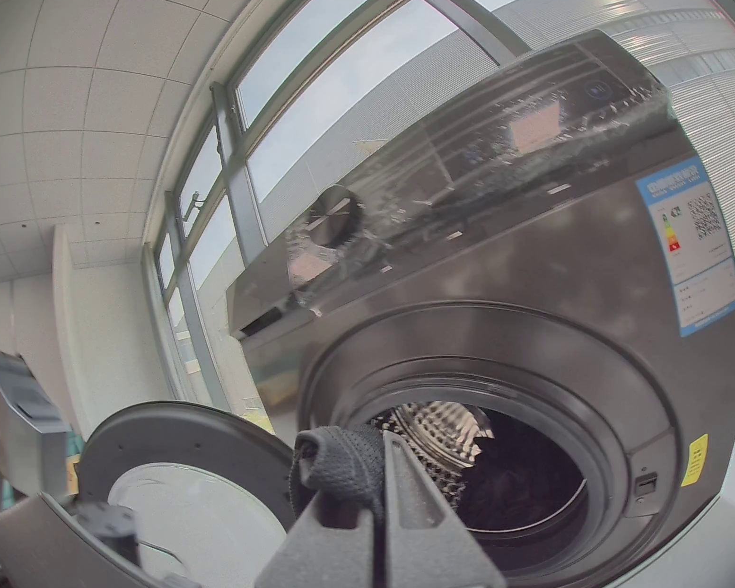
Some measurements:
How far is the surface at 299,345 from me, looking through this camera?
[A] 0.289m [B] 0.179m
A
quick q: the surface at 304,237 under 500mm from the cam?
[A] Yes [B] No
A
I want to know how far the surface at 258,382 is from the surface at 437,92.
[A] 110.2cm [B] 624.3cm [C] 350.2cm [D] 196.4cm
A
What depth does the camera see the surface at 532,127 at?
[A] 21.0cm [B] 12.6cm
B
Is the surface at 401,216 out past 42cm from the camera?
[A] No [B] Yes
A
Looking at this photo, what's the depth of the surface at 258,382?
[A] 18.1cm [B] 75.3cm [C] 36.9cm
C
